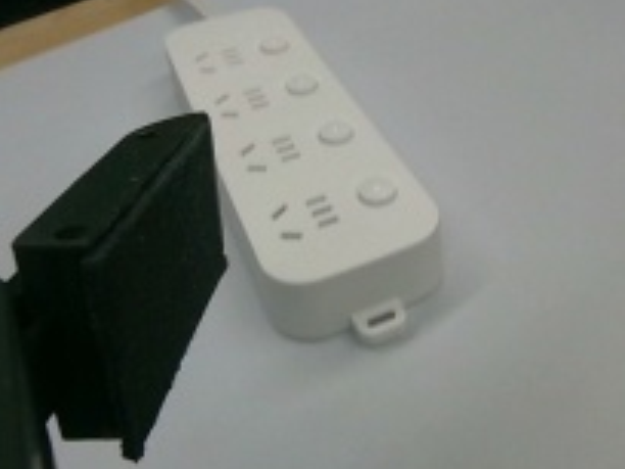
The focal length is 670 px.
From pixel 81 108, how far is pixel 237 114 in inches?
4.59

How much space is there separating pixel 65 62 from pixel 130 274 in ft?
1.219

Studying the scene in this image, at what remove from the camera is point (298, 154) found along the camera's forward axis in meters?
0.276

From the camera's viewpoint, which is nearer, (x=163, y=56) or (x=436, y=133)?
(x=436, y=133)

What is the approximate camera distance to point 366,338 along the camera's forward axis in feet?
0.784

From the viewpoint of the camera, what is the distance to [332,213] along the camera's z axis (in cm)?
24.9

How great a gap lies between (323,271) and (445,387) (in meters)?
0.057

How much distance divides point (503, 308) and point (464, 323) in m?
0.017

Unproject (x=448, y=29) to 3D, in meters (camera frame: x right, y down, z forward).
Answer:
(0.084, -0.127, 0.397)

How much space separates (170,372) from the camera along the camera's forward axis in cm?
9.6

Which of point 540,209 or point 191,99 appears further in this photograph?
point 191,99

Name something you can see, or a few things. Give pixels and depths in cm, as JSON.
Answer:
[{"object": "power strip", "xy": [304, 167], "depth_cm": 26.9}]

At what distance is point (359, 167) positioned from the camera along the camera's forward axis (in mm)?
265

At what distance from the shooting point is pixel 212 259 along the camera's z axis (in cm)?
10.9

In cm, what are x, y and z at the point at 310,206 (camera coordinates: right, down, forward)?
(0.0, -1.1, 25.2)

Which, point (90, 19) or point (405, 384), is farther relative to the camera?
point (90, 19)

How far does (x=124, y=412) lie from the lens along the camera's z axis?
82 millimetres

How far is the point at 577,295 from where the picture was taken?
0.798ft
